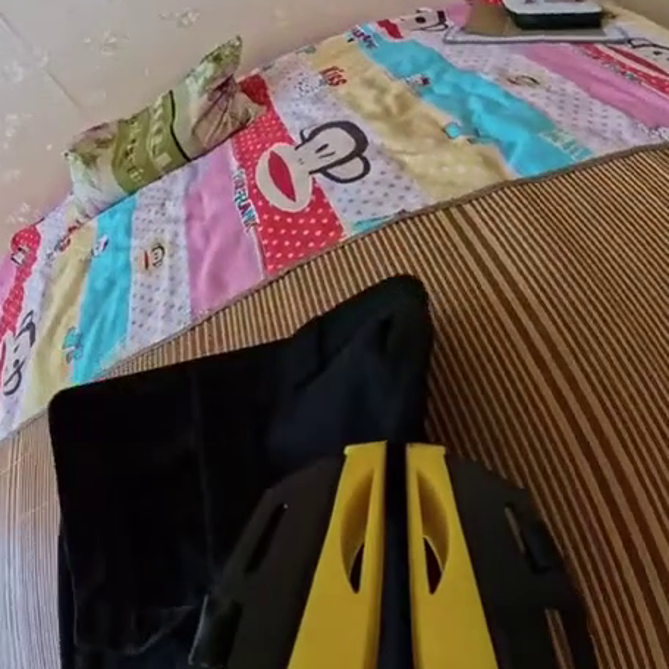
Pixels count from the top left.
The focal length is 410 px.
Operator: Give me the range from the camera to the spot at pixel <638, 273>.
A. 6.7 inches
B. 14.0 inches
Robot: B
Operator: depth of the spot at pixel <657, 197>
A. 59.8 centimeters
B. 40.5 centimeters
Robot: B
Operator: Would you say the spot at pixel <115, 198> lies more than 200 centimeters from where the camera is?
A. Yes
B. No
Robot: B
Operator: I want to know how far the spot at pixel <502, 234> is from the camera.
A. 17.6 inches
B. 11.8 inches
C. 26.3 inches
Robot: A
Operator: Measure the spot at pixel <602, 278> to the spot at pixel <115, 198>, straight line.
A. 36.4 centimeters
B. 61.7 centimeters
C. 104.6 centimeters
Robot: C
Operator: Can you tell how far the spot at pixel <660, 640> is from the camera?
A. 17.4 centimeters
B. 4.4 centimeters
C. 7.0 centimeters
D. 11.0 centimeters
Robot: A
